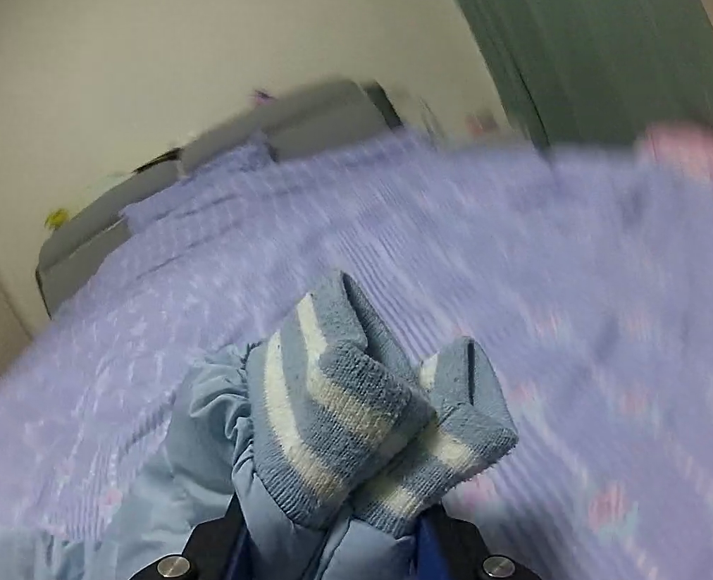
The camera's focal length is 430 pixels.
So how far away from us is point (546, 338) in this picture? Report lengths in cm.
approx. 23.8 cm
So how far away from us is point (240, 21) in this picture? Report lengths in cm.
approx. 169.4 cm
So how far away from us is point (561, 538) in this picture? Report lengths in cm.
approx. 11.8 cm
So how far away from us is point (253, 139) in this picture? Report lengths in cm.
approx. 159.4 cm
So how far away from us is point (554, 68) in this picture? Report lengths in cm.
approx. 129.8 cm
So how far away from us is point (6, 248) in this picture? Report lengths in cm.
approx. 179.8 cm
